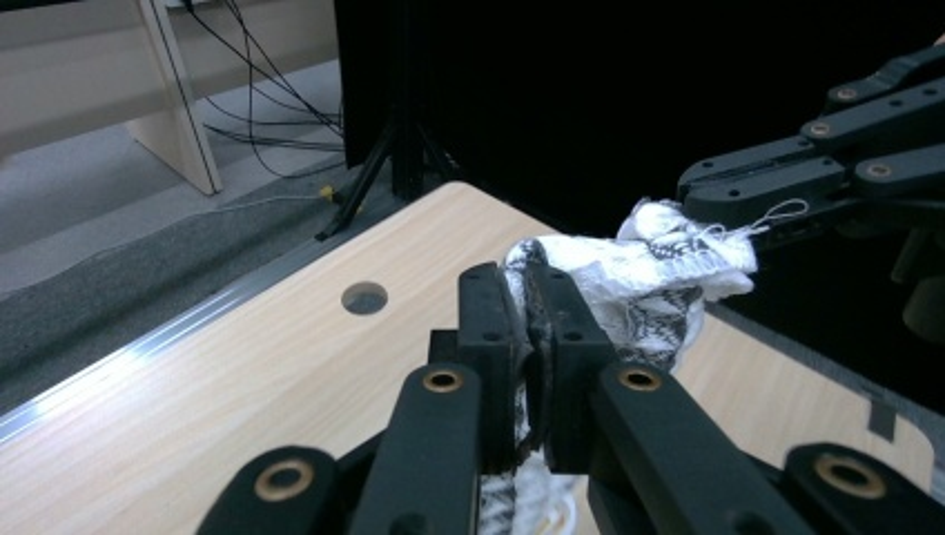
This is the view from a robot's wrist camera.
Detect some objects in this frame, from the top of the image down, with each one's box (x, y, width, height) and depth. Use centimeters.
black tripod stand: [316, 0, 139, 241]; 150.3 cm
white desk: [0, 0, 337, 194]; 115.0 cm

